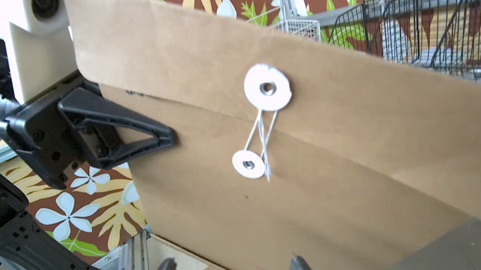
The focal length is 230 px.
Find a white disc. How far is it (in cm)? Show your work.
Pixel: (248, 165)
Edges: (232, 160), (265, 168)
Size in pixels = sqrt((265 - 232)^2 + (168 - 160)^2) = 34 px
True size: about 2.4 cm
Distance from the camera = focal length * true size / size in pixels = 230 * 2.4 / 34 = 16.2 cm
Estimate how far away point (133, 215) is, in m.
0.745
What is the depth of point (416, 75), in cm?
8.9
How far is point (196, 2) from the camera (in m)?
0.638
